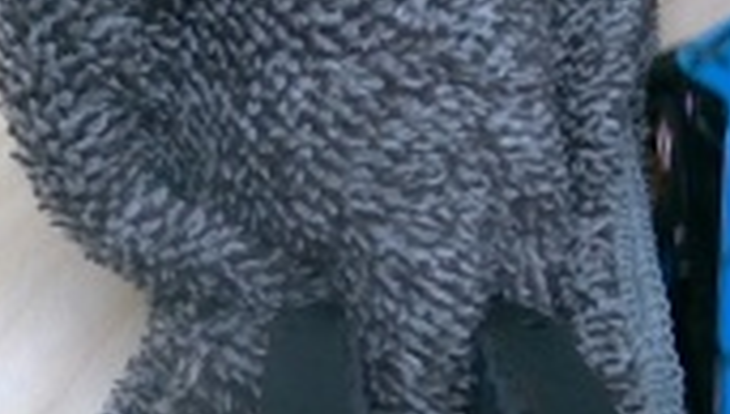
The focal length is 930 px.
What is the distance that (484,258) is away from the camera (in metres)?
0.09

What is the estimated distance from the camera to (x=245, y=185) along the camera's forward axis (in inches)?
3.57

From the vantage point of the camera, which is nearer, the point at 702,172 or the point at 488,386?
the point at 488,386

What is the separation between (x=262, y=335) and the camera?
3.59 inches

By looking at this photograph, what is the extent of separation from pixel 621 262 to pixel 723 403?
0.02m

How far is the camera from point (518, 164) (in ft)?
0.30

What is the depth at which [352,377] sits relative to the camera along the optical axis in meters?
0.08

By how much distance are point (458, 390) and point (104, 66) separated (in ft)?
0.15

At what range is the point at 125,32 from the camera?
0.300 ft

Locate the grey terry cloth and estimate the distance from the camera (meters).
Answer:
[335, 87], 0.089 meters

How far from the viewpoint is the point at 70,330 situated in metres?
0.12

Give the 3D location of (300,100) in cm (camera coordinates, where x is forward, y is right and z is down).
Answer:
(8.9, -0.6, -1.0)

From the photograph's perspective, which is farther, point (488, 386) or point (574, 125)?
point (574, 125)

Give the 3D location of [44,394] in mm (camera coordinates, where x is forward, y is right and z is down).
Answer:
(121, -43, 25)

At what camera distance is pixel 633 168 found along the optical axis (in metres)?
0.11
